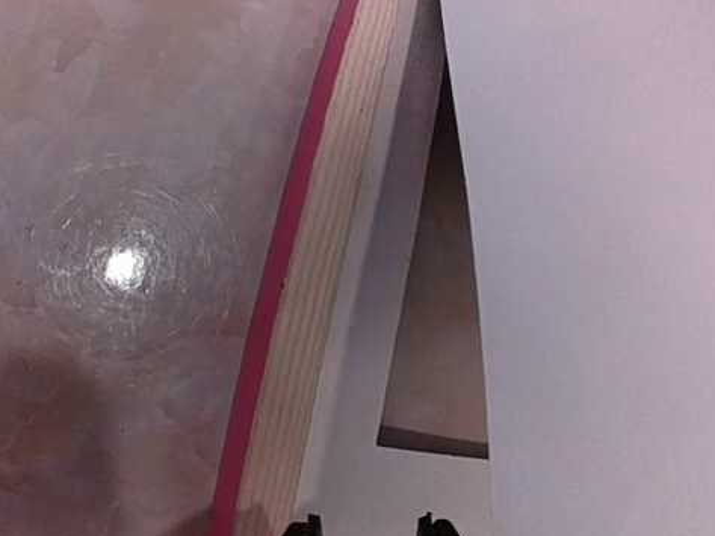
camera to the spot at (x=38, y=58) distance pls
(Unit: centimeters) 12.1 cm
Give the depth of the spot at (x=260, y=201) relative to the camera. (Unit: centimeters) 14.8 cm
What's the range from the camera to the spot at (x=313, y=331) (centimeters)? 13.0 cm
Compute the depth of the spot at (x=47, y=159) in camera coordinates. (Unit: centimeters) 12.0 cm
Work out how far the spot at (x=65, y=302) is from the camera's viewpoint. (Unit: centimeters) 11.8 cm
